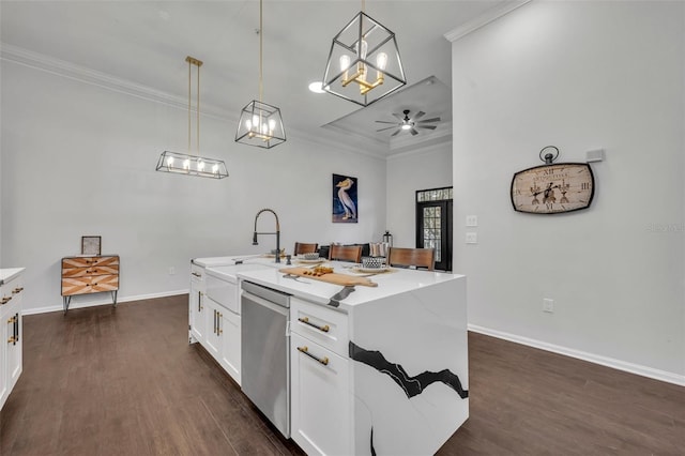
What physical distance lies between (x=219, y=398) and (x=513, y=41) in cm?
400

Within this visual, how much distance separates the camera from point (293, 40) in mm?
3387

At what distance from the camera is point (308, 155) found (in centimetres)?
655

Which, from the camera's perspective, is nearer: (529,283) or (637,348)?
(637,348)

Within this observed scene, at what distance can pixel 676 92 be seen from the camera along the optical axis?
2029 mm

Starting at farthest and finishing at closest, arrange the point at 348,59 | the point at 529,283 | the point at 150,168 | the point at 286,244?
the point at 286,244 > the point at 150,168 > the point at 529,283 > the point at 348,59

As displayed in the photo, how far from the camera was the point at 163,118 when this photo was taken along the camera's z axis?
4.62 m

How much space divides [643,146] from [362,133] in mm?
5393

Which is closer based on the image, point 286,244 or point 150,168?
point 150,168

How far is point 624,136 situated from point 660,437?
203 cm

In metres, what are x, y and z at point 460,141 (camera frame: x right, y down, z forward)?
(1.33, -0.97, 3.20)

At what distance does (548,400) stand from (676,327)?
1.17 meters

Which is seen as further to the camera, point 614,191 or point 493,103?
point 493,103

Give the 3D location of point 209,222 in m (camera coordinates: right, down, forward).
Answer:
(-2.38, -0.11, 5.07)

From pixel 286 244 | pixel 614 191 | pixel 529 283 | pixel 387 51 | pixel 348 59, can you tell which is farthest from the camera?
pixel 286 244

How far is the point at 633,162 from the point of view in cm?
219

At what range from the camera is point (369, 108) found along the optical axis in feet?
18.1

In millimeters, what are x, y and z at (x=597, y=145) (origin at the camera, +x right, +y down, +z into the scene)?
(2103, -683, 2338)

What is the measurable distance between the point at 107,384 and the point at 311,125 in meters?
5.38

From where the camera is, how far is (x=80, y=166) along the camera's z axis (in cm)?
395

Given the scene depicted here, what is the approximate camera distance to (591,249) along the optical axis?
2375 mm

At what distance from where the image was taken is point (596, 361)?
2.32 m

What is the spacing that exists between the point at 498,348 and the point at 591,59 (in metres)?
2.62
